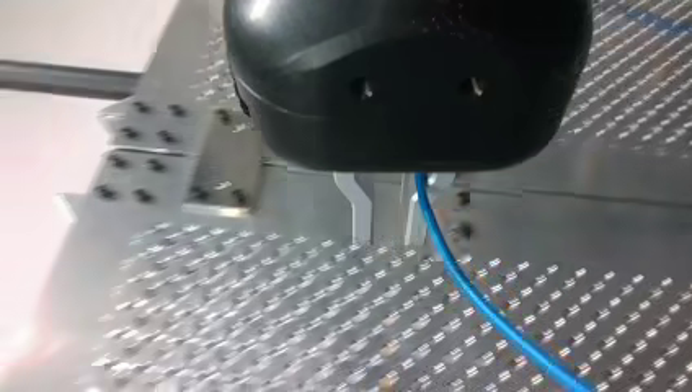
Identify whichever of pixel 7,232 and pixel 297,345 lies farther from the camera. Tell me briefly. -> Pixel 7,232, I'd say.
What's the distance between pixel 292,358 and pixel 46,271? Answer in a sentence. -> I get 7.8 in.
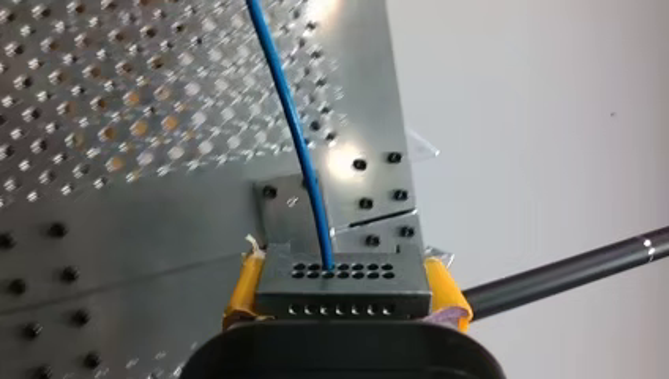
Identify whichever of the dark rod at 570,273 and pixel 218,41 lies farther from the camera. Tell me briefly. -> The dark rod at 570,273, I'd say.
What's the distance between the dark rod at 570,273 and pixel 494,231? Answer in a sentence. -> I get 3.7 in.
